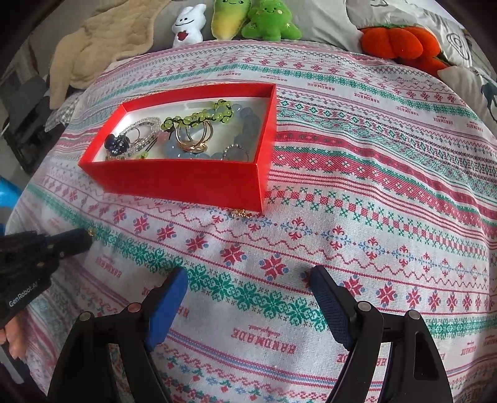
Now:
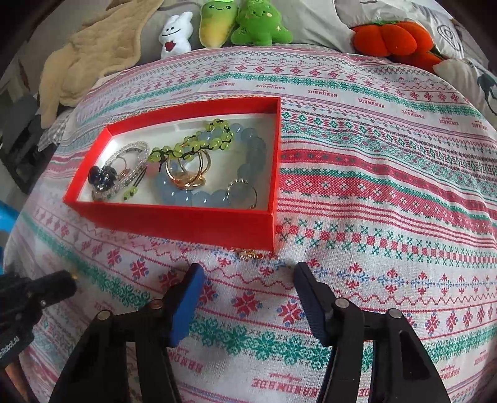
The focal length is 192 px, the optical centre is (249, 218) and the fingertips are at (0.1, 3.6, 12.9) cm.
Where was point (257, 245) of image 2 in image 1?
[247, 203]
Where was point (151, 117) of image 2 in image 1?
[163, 97]
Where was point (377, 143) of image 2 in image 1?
[367, 131]
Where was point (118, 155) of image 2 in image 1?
[132, 127]
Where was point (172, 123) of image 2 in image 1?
[182, 102]
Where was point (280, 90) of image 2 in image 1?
[281, 81]
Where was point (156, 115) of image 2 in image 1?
[168, 96]
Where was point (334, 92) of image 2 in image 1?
[332, 86]
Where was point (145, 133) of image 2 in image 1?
[157, 111]
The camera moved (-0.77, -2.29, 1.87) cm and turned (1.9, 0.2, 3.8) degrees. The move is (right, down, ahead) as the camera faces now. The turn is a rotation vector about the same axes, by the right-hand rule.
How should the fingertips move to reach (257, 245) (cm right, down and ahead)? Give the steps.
Match in image 1: (247, 203)
Lens distortion: small
Without the rotation = (247, 203) rotated by (-1.9, -0.2, -3.8) degrees = (246, 210)
Parallax in y = 210 - 245 = -35 px
Pixels from centre = 210 - 218 = -8 px
Depth = (focal length * move down - pixels from centre * move ahead) / parallax = (192 * (-2.29) - (-8) * 1.87) / (-35) = (-439.68 - (-14.96)) / (-35) = -424.72 / (-35) = 12.1 cm
Right of the camera = (x - centre x) * depth / focal length = (257 - 249) * 12.1 / 192 = 0.5 cm
Down from the camera = (y - centre y) * depth / focal length = (245 - 218) * 12.1 / 192 = 1.7 cm
From the fingertips = (right, down, depth) - fingertips = (0.5, 1.7, 12.1) - (0.1, 3.6, 12.9) = (0.4, -1.9, -0.8) cm
Between the fingers? no
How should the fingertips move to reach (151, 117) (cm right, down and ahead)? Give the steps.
Match in image 1: (163, 97)
Lens distortion: too large to triangulate
Estimated depth ~ 13.7 cm
Right of the camera ~ -8.7 cm
Down from the camera ~ -8.9 cm
From the fingertips = (right, down, depth) - fingertips = (-8.7, -8.9, 13.7) - (0.1, 3.6, 12.9) = (-8.8, -12.5, 0.8) cm
Between the fingers? no
